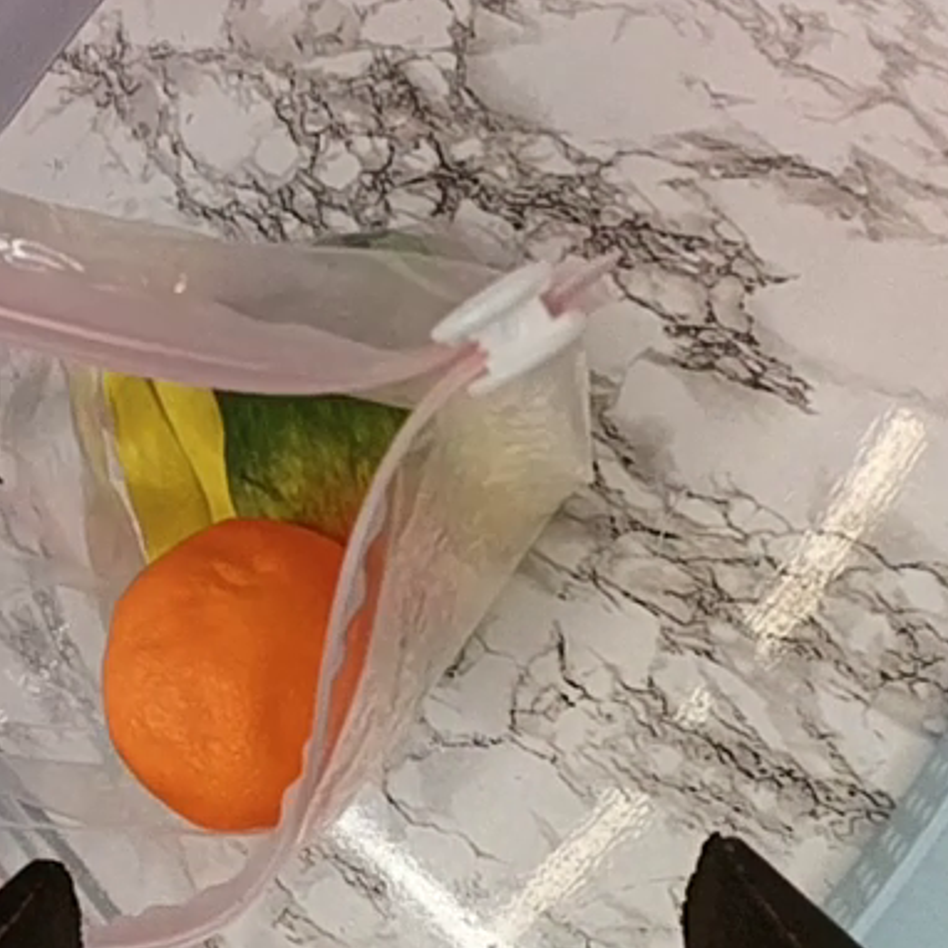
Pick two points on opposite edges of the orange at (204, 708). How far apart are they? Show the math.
Real size ~ 7.1 cm
Edges: (184, 816), (240, 519)
Apparent size = sqrt((240 - 184)**2 + (816 - 519)**2) = 302 px
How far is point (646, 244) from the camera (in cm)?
34.6
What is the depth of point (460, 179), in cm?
39.0
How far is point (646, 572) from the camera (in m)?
0.320
